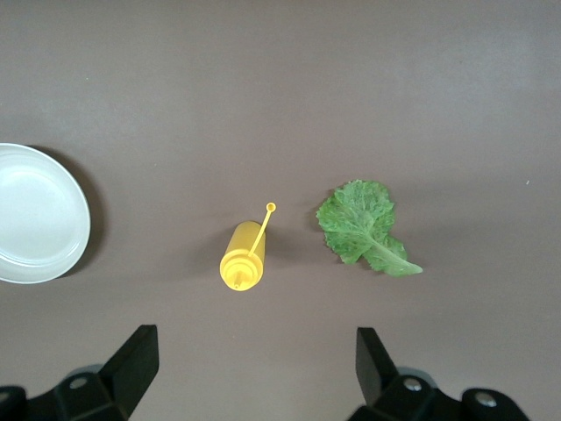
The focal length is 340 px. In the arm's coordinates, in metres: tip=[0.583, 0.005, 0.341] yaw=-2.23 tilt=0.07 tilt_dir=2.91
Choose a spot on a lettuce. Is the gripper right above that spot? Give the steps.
Lettuce: pixel (361, 226)
Where the gripper would land: (266, 212)
Error right in the image ≈ 0.136 m
Error up in the image ≈ -0.020 m
Image right, in the arm's axes = (cos(yaw), sin(yaw)) = (cos(-2.23), sin(-2.23)) = (-0.612, -0.790)
Image up, in the arm's axes = (-sin(yaw), cos(yaw)) = (0.790, -0.612)
Move = error right × image right + error up × image up = 0.136 × (-0.612, -0.790) + (-0.020) × (0.790, -0.612) = (-0.099, -0.095) m
Goal = tip + move = (0.583, 0.005) + (-0.099, -0.095) = (0.484, -0.090) m
Distance to move = √((-0.099)² + (-0.095)²) = 0.137 m
Lined up (within 0.02 m)? 0.137 ≥ 0.02, so no
